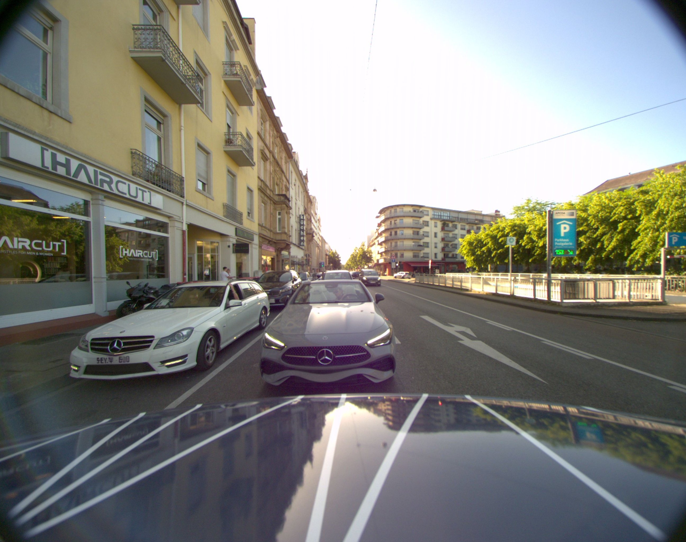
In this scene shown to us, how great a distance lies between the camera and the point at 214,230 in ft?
41.4

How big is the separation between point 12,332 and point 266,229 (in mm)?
16750

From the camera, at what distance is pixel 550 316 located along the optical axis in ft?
29.1

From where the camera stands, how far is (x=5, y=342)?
4.79m

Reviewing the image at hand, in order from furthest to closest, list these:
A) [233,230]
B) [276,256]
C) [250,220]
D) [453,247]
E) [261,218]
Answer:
[453,247]
[276,256]
[261,218]
[250,220]
[233,230]

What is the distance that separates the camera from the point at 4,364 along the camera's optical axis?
13.9 ft

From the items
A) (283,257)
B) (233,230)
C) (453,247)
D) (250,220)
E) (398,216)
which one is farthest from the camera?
(453,247)

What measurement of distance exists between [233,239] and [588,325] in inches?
649

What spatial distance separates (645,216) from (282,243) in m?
26.4

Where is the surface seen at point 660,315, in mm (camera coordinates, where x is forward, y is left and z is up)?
(8037, -10561, -1400)

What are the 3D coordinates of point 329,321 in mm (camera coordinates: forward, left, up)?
(3586, 214, -717)

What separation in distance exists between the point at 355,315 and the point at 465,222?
248ft

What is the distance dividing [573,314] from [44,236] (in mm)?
20336

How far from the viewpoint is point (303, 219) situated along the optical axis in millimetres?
36092

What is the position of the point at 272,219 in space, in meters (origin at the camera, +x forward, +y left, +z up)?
(22.91, 6.78, 5.13)

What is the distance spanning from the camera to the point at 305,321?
361 centimetres

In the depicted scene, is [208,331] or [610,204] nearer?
[208,331]

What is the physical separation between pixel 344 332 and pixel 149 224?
10.9 metres

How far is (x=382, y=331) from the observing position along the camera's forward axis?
137 inches

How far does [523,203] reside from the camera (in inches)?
1647

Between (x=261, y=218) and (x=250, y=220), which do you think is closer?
(x=250, y=220)

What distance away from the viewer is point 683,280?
14080 millimetres

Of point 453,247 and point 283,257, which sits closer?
point 283,257
